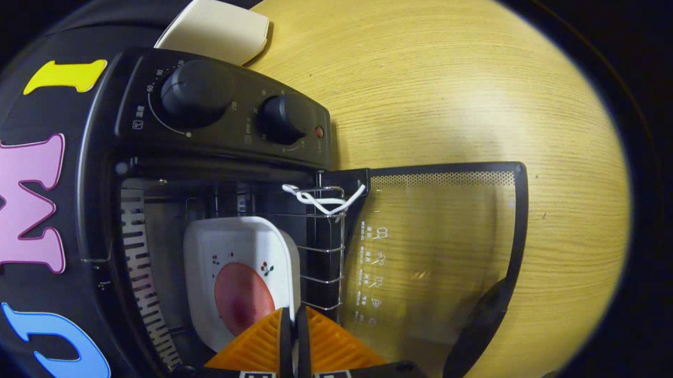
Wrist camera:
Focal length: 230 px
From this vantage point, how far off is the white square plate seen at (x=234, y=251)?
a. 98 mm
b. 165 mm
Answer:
b
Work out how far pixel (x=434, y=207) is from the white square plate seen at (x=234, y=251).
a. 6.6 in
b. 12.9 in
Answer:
a
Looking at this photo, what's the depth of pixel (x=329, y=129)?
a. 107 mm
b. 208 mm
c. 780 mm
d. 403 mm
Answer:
b
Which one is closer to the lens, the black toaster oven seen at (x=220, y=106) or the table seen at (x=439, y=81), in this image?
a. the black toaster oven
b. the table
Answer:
a
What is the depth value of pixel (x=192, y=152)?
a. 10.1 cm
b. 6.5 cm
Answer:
a
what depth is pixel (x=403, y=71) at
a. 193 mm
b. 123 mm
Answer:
a
